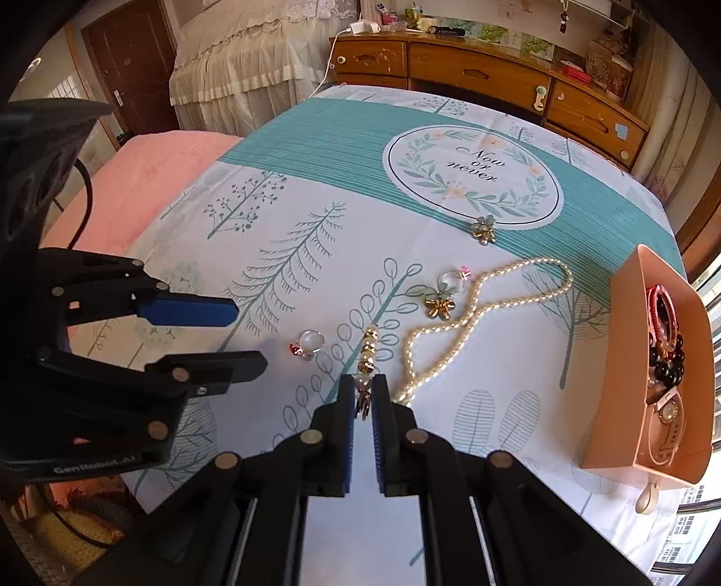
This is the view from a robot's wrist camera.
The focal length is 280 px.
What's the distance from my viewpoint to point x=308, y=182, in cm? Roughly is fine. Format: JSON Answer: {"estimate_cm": 25}
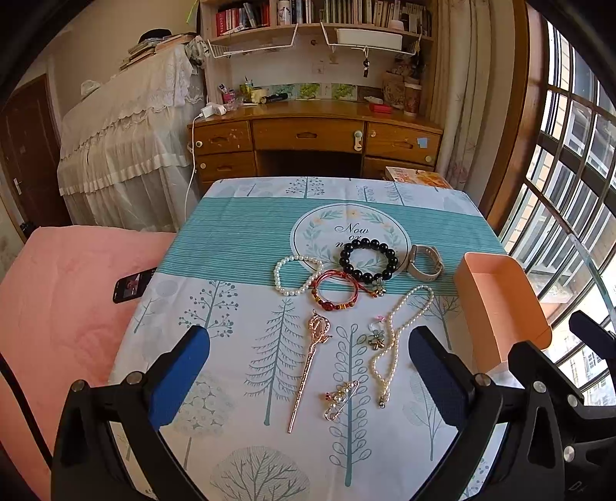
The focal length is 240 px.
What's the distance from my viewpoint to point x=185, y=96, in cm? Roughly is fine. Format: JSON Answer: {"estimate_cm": 91}
